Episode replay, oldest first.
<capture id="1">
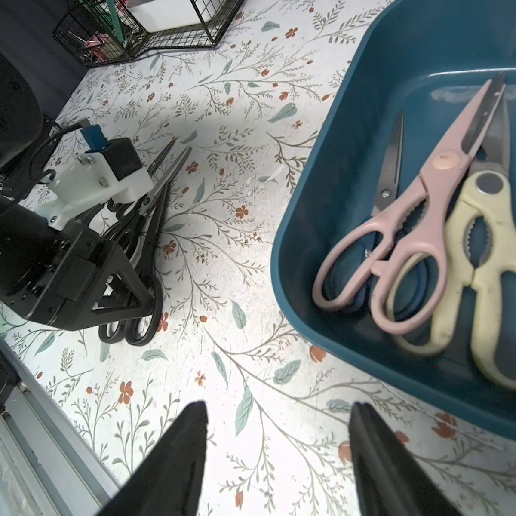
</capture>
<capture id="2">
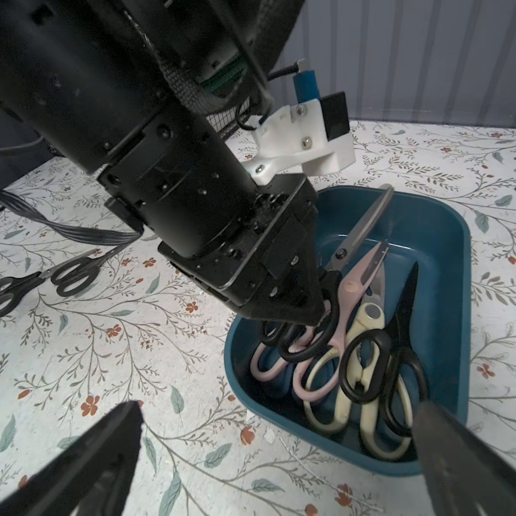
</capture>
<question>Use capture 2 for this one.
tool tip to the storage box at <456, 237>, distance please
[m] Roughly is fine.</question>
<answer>0.26 meters away.</answer>
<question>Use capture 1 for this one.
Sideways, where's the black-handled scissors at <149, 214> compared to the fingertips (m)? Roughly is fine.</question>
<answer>Roughly 0.16 meters left for the black-handled scissors at <149, 214>.</answer>
